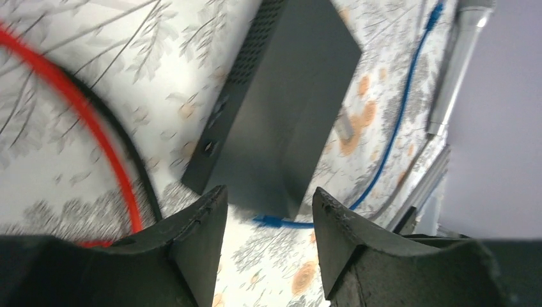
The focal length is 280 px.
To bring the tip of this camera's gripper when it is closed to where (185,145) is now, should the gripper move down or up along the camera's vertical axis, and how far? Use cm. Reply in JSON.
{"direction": "up", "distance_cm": 2.5}

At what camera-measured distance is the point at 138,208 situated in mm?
148

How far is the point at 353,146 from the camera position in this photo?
0.320 meters

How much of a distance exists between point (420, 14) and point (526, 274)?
417 mm

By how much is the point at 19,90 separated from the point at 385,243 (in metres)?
0.147

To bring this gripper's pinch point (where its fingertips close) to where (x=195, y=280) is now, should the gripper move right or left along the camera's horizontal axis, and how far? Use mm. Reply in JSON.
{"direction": "left", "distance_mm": 22}

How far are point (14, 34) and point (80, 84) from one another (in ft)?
0.086

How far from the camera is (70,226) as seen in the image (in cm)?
13.6

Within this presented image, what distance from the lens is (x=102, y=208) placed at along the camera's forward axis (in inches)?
5.69

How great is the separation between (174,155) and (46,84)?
0.069 metres

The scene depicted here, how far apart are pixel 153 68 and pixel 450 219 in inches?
34.30

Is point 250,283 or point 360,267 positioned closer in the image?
point 360,267

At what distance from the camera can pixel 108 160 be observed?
0.437 ft

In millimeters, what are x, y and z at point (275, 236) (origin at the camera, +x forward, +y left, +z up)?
(258, -3, -75)

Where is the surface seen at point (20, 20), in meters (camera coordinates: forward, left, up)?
(0.106, 0.098, 0.053)

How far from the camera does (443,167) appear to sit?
2.144 ft

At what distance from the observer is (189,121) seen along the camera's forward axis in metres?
0.167

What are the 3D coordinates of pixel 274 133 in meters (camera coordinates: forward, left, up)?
(0.186, -0.001, 0.015)

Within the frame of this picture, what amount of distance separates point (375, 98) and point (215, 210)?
10.90 inches

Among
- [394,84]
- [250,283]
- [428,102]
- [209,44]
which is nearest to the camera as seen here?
[209,44]

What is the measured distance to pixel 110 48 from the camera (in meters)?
0.129

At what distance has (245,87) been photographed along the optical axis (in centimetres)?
16.2

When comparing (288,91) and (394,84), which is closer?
(288,91)

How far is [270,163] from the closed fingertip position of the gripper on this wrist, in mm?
44

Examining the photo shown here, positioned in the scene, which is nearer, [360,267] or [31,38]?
[360,267]

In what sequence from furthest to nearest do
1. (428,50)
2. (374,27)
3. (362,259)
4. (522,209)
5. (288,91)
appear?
(522,209), (428,50), (374,27), (288,91), (362,259)

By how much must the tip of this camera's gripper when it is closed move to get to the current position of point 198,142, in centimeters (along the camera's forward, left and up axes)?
(2.3, 4.4, 2.8)
